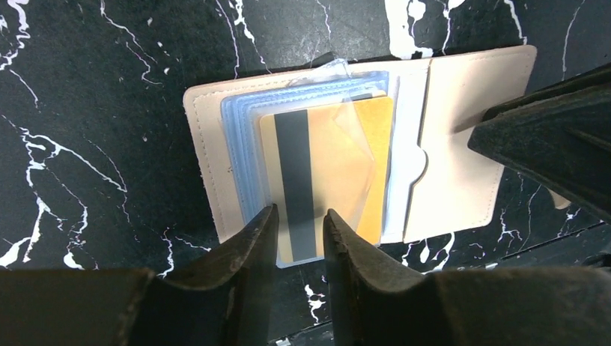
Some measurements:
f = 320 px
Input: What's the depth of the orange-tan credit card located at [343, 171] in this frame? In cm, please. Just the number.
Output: 15.2
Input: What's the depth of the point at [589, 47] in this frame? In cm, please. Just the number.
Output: 16.2
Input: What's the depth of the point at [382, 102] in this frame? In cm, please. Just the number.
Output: 13.9
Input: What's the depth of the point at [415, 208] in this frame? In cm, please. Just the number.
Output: 18.8
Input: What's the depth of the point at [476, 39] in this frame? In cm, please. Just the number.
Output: 14.4
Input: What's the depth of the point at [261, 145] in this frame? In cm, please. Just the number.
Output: 13.9
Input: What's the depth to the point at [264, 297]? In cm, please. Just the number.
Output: 10.3
